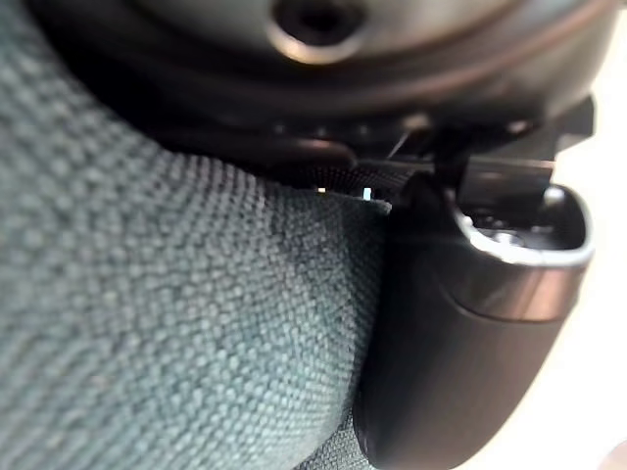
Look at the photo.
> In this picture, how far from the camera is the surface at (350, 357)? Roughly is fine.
roughly 6cm
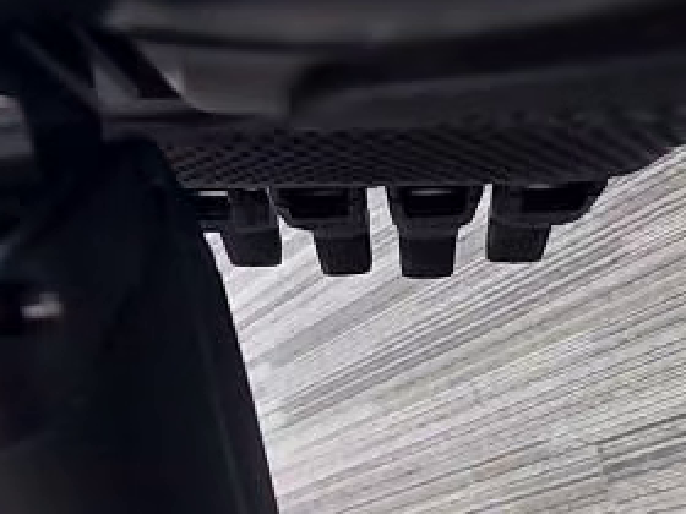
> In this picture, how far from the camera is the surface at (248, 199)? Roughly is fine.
roughly 11cm
